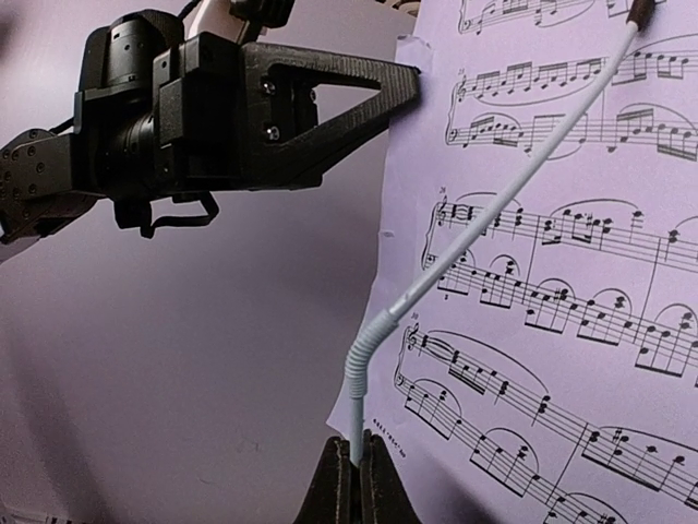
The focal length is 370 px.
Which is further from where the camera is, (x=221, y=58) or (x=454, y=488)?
(x=221, y=58)

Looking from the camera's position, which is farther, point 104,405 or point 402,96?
point 104,405

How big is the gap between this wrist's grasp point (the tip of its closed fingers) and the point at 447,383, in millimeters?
35

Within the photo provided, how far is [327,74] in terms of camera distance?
0.148 m

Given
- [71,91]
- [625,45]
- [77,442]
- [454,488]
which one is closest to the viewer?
[625,45]

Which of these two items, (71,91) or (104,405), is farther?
(104,405)

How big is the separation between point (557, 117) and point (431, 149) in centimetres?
5.0

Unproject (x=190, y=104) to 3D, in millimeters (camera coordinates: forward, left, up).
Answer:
(136, 67, 65)

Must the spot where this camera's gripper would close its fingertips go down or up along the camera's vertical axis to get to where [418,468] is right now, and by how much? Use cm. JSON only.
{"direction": "down", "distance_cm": 2.1}

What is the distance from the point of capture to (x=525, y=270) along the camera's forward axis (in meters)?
0.088

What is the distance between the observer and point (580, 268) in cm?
7.6

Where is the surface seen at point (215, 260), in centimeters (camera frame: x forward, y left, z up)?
(48.0, 18.3, -0.1)

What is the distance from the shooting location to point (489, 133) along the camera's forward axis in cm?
10.3

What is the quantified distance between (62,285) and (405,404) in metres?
0.502

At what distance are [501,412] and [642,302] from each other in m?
0.048

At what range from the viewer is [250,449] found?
20.56 inches

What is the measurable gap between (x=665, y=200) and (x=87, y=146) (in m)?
0.268

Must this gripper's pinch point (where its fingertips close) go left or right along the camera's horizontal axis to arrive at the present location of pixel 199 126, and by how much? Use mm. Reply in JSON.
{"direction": "left", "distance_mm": 65}

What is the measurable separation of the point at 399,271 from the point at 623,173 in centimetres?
8.8

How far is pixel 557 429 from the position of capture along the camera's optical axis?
78 mm

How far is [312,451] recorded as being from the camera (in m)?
0.561

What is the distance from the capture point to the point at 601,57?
0.237 feet

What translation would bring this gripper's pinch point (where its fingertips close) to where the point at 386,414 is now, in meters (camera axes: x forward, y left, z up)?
(0.041, -0.012, -0.007)

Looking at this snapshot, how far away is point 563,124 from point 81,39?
1.867ft

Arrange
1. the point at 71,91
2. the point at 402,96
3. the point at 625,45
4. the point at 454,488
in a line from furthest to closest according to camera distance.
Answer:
the point at 71,91, the point at 402,96, the point at 454,488, the point at 625,45

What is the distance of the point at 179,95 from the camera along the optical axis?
0.132 metres

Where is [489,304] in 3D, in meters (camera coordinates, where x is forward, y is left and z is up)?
(0.097, -0.038, -0.012)
